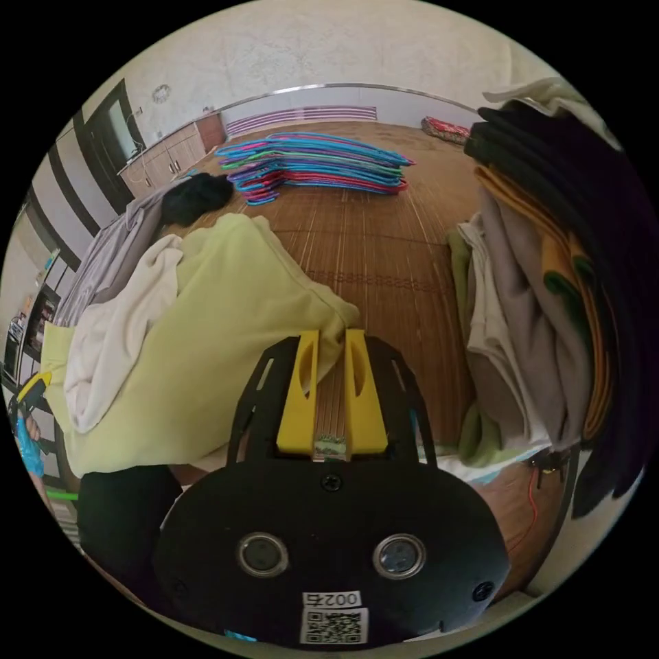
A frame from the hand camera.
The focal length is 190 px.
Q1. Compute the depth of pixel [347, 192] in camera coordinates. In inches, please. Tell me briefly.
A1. 14.9 in.

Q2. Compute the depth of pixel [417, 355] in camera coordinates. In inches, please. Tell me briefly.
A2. 8.4 in.

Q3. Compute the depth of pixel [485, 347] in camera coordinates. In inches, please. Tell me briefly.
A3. 6.4 in.

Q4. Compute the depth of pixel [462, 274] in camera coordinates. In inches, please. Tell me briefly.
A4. 9.1 in.

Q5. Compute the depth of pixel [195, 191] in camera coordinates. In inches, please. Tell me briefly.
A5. 13.1 in.

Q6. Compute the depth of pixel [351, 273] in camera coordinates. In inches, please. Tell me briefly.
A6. 10.5 in.

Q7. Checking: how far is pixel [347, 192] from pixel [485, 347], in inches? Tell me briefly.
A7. I get 16.6 in.

